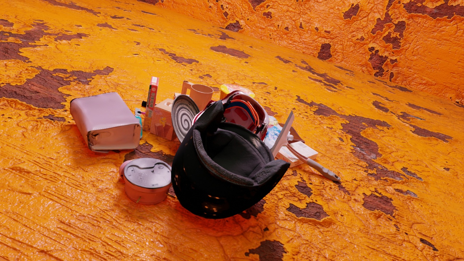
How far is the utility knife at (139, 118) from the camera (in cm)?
107.2
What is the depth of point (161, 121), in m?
1.020
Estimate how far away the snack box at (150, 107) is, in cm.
105.0
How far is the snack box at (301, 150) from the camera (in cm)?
114.0
